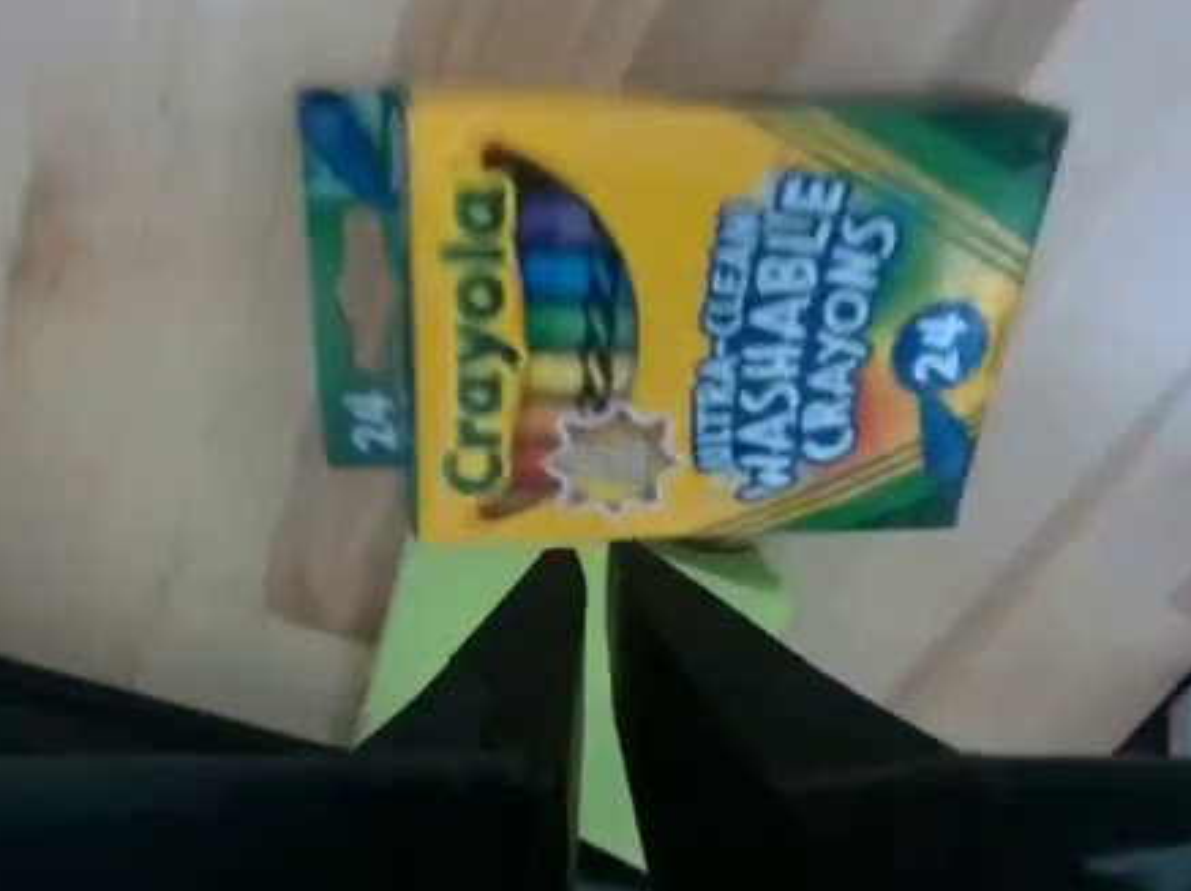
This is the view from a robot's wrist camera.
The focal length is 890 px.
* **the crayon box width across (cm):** 7
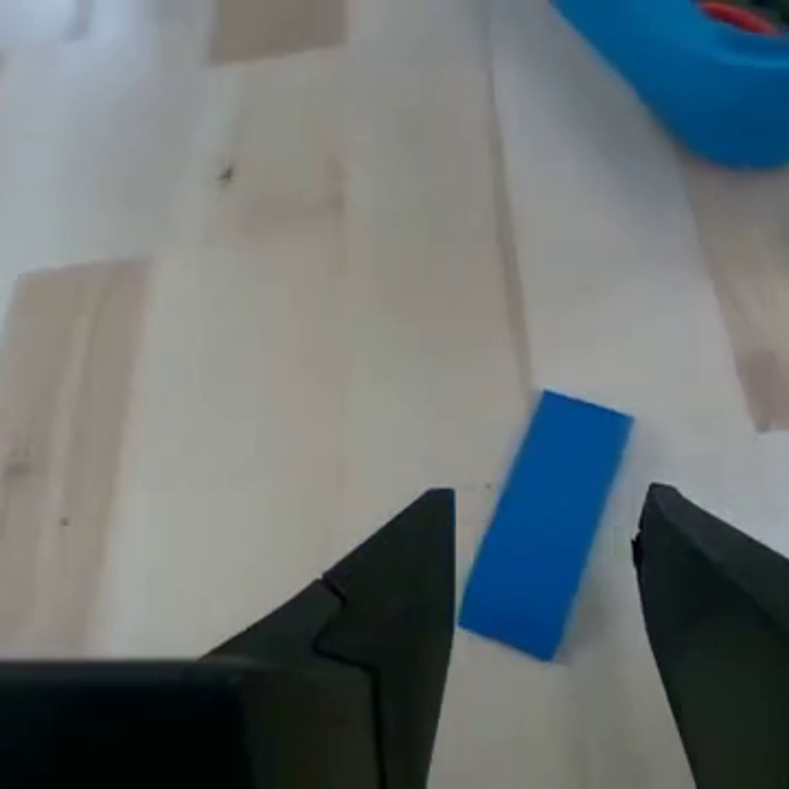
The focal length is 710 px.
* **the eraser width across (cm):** 2
